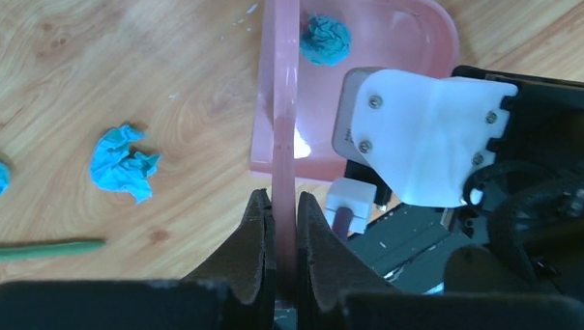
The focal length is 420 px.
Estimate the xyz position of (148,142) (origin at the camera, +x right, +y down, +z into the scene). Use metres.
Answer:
(-0.104, -0.017, 0.301)

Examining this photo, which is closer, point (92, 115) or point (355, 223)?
point (355, 223)

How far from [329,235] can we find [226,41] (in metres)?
0.204

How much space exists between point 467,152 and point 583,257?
0.247ft

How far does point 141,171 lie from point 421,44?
21.5cm

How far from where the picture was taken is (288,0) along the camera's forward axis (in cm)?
10.6

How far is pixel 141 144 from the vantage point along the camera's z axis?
11.84 inches

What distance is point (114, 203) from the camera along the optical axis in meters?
0.324

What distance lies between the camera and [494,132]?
18.5 cm

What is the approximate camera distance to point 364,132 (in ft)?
0.584

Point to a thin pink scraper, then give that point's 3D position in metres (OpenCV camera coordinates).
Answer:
(285, 89), at (-0.002, -0.019, 0.106)

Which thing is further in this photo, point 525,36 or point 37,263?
point 37,263

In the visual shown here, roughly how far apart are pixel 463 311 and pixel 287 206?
7.8cm

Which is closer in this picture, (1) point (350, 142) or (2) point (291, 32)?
(2) point (291, 32)

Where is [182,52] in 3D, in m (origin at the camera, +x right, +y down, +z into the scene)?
(-0.072, -0.074, 0.272)

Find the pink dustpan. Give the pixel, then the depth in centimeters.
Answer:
(387,41), 28.7 centimeters

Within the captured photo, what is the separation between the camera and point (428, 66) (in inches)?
11.69

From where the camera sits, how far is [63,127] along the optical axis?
0.284 metres

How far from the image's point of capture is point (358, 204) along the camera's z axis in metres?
0.173
